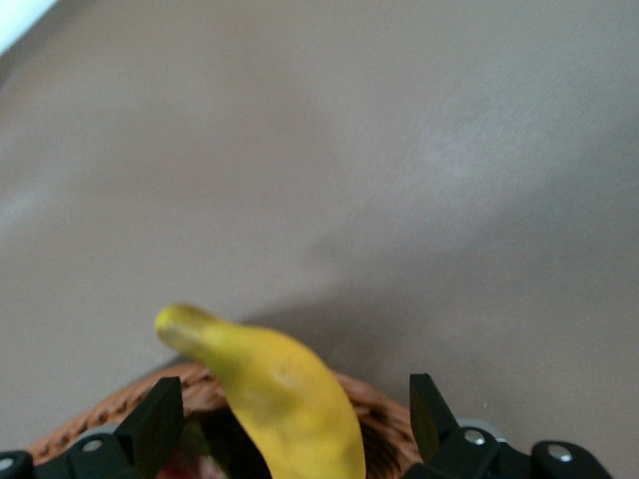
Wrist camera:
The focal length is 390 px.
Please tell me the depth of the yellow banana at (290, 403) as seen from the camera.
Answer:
13.6 centimeters
